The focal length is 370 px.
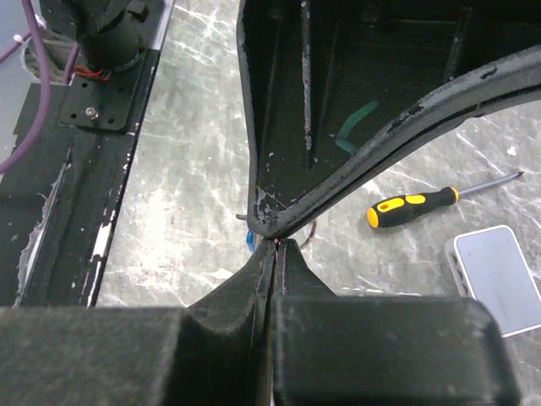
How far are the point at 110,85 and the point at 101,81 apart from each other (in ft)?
0.036

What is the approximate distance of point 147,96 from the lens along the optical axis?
0.430 m

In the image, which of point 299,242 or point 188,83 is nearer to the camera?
point 299,242

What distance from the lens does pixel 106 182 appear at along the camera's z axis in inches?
15.53

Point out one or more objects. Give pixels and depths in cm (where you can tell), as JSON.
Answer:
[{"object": "yellow-handled screwdriver", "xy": [413, 203], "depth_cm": 36.7}, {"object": "small ring", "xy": [310, 234]}]

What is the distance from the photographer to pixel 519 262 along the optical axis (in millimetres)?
354

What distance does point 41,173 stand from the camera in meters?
0.392

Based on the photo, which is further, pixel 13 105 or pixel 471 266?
pixel 13 105

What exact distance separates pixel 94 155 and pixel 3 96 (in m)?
0.126

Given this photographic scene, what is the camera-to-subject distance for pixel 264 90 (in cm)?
11.8

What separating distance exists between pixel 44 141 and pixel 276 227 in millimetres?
373

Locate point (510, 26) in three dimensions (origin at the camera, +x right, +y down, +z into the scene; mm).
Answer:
(50, -37, 73)

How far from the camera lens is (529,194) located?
402mm

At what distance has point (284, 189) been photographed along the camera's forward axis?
0.405 feet

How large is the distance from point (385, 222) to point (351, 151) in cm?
27.8

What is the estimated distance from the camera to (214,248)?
0.376 m

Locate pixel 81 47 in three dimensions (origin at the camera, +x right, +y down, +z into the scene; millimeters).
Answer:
(-196, -162, 392)

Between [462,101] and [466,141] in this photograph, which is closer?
[462,101]
